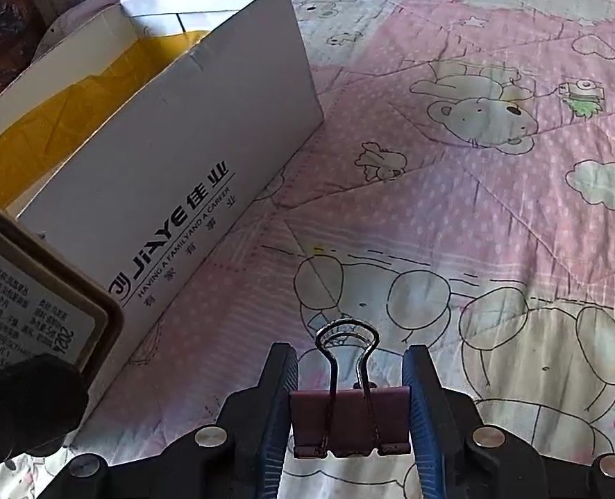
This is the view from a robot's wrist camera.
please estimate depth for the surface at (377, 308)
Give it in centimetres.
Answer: 22.3 cm
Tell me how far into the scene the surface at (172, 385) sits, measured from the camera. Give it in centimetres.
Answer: 22.8 cm
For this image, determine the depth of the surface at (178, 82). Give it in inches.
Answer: 8.0 in
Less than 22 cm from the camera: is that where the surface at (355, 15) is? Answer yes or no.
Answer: no
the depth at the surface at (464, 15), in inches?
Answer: 15.1 in
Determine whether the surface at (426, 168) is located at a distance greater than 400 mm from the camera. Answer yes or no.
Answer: no
